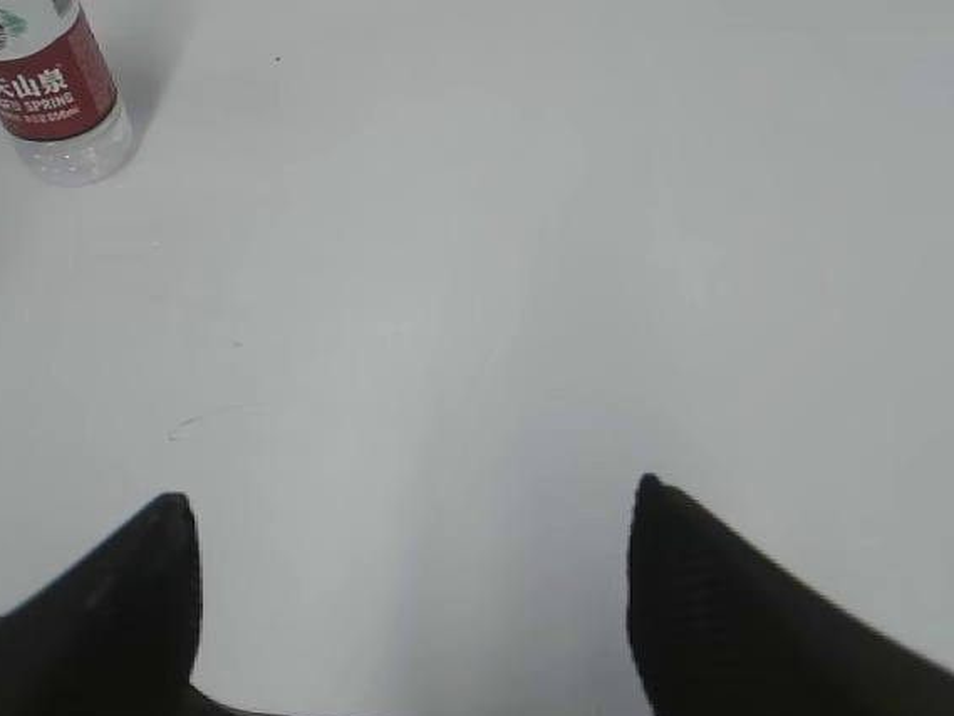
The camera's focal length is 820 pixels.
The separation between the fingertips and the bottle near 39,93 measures 0.38 m.
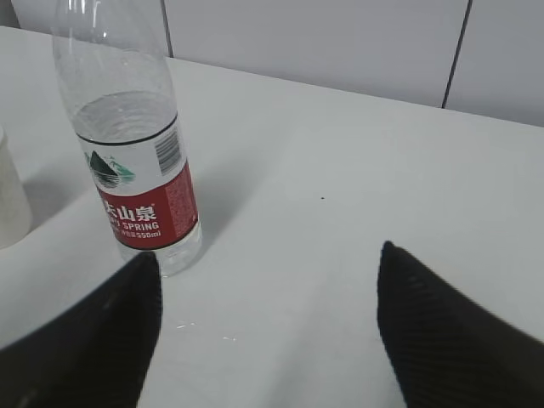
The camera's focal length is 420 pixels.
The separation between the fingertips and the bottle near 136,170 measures 0.16 m.
